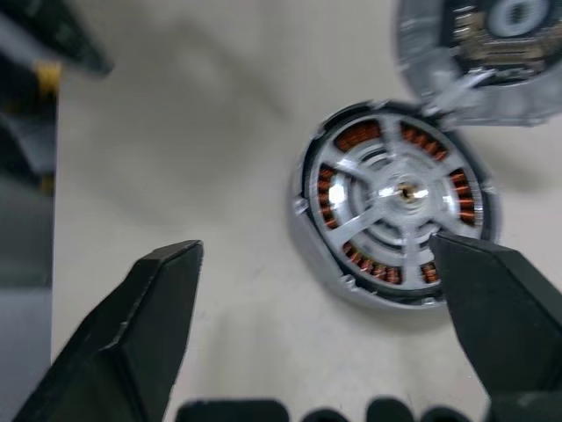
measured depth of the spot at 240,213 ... 17 cm
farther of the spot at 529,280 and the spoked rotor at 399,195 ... the spoked rotor at 399,195
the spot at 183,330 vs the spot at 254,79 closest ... the spot at 183,330
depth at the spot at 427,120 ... 16 cm
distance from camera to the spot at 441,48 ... 14 cm
